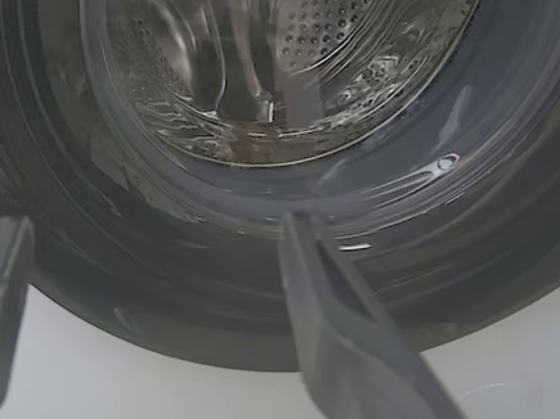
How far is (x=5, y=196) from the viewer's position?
0.36 m

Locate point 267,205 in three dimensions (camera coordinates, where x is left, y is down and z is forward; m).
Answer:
(0.010, -0.003, 0.456)

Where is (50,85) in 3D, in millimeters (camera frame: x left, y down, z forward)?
(131, -72, 347)

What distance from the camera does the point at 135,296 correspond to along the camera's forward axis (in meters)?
0.42

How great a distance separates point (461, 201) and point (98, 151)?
254 mm

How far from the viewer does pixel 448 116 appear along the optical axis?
18.83 inches

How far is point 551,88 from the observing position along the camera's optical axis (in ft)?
1.44

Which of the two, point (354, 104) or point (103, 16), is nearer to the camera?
point (103, 16)

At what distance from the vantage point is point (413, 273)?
1.549ft

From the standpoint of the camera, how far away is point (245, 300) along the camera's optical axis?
0.45 meters

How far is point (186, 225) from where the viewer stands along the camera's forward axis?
42.1cm

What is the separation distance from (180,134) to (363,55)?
0.14 meters

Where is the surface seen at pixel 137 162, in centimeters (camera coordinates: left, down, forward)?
(9.2, -3.1, 40.1)

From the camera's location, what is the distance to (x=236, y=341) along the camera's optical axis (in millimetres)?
458

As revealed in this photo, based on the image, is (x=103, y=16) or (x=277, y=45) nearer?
(x=103, y=16)

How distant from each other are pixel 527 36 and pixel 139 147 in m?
0.26

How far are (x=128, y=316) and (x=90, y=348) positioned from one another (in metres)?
0.08

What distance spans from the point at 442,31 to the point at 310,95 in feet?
0.33

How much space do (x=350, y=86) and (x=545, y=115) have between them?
128mm

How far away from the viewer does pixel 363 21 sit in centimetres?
45.3
